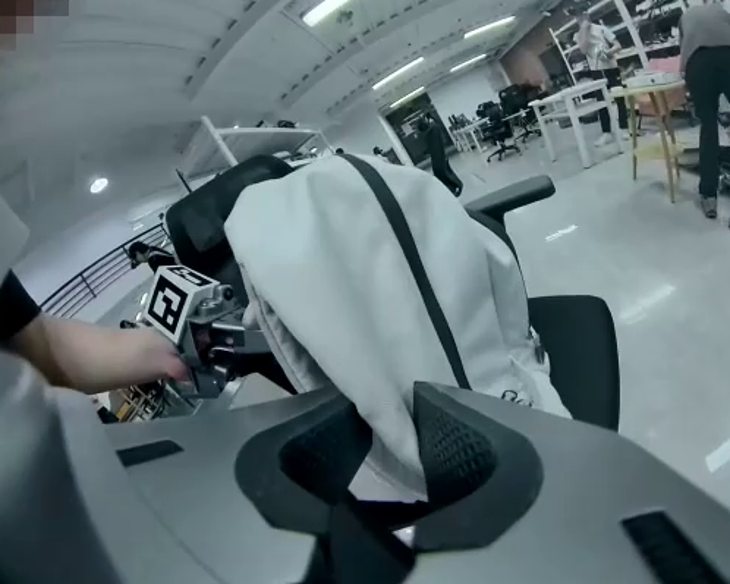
farthest of the spot at pixel (x=584, y=172) and the spot at pixel (x=205, y=190):
The spot at pixel (x=584, y=172).
the spot at pixel (x=515, y=99) depth:
9 ft.
measured depth of the spot at pixel (x=277, y=137):
7 ft.
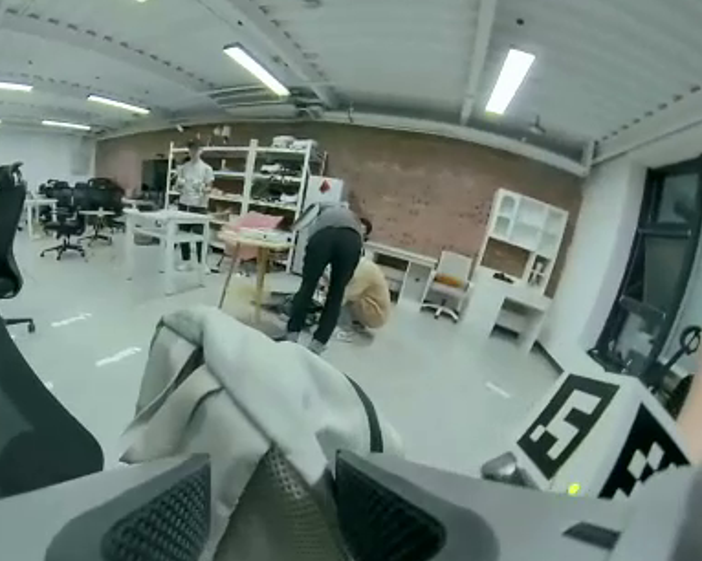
farthest of the spot at pixel (x=338, y=114) and the spot at pixel (x=123, y=358):
The spot at pixel (x=338, y=114).
the spot at pixel (x=442, y=314) depth:
13 ft.
measured depth of the spot at pixel (x=349, y=140):
14 ft.
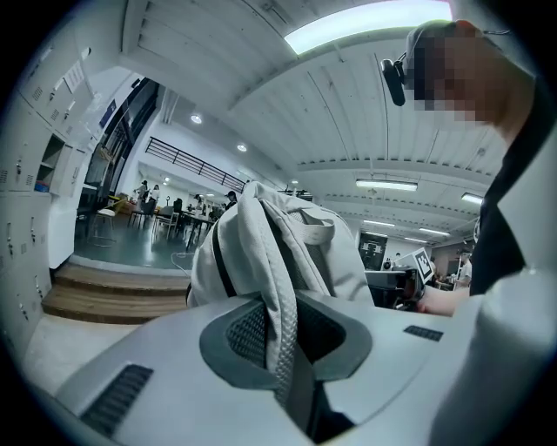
farthest of the spot at pixel (x=390, y=142) and the spot at pixel (x=262, y=140):
The spot at pixel (x=262, y=140).
the spot at pixel (x=256, y=138) depth:
7 ft.
measured depth of the spot at pixel (x=279, y=123):
6 ft.
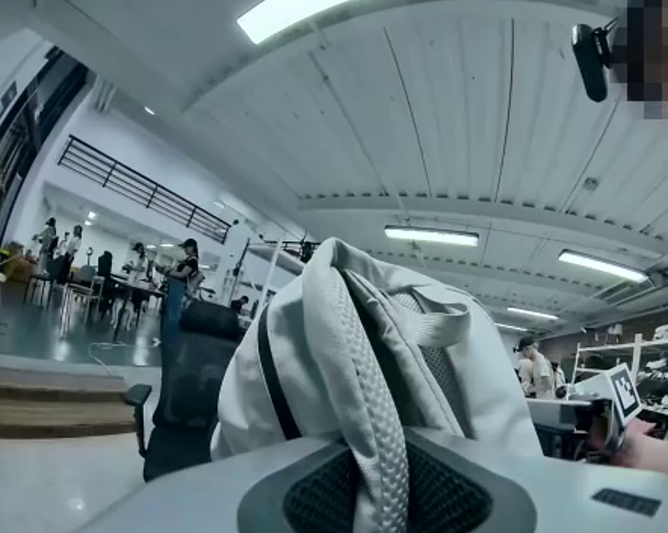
farthest of the spot at pixel (x=482, y=198) and the spot at pixel (x=349, y=103):
The spot at pixel (x=482, y=198).
the spot at pixel (x=513, y=135) depth:
5 ft.
measured depth of the spot at pixel (x=429, y=109):
5 ft.
